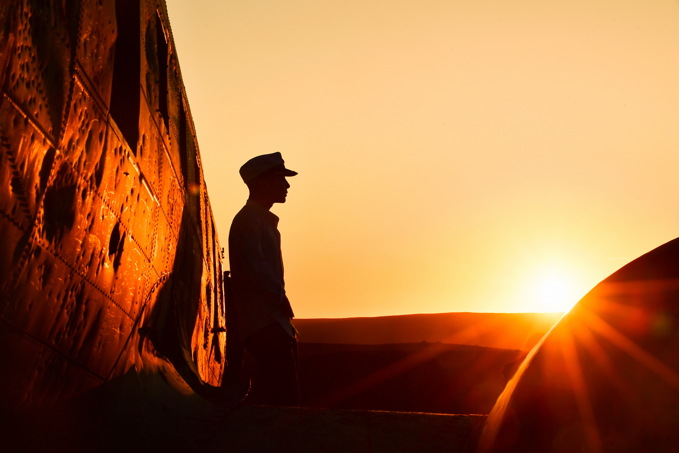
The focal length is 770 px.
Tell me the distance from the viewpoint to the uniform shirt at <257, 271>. Roughly 3.649 metres.
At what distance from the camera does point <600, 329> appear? Approximately 2.178 metres.
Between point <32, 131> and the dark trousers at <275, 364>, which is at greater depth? The dark trousers at <275, 364>, I'd say.
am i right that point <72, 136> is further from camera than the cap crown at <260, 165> No.
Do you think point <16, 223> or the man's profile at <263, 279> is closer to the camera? Point <16, 223>, it seems.
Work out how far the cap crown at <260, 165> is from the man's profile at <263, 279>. About 0.664 metres.
